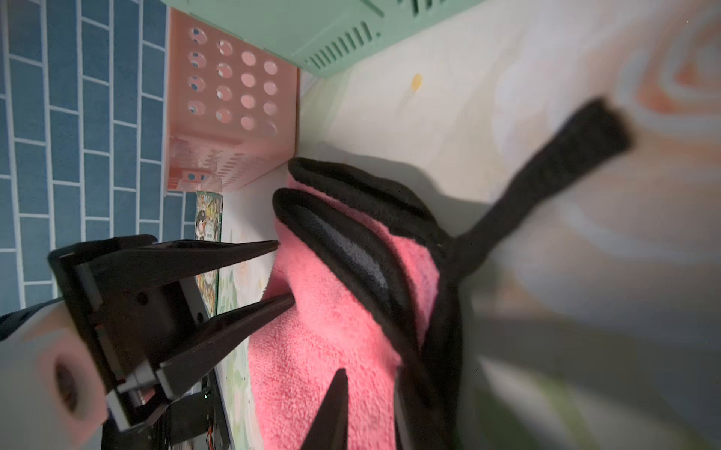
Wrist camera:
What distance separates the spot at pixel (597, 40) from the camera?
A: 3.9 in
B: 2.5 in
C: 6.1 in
B

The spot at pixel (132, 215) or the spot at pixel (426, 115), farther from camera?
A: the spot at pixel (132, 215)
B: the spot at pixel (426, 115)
A

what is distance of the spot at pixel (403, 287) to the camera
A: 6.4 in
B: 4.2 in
B

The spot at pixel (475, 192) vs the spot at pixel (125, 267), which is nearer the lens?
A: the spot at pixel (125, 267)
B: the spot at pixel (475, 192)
B

